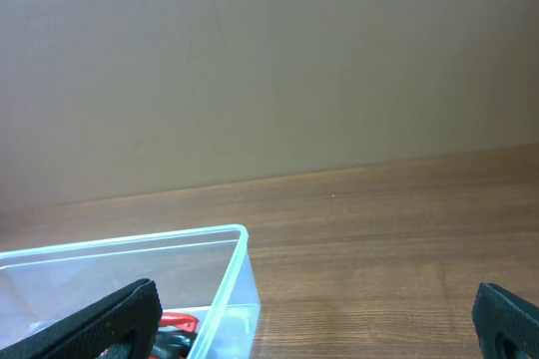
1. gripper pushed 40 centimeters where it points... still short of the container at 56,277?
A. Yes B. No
B
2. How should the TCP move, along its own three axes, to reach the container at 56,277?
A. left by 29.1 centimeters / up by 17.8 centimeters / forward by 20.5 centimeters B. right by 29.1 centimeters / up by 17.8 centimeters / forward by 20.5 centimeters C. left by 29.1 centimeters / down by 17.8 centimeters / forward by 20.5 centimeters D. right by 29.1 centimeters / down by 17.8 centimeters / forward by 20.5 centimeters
C
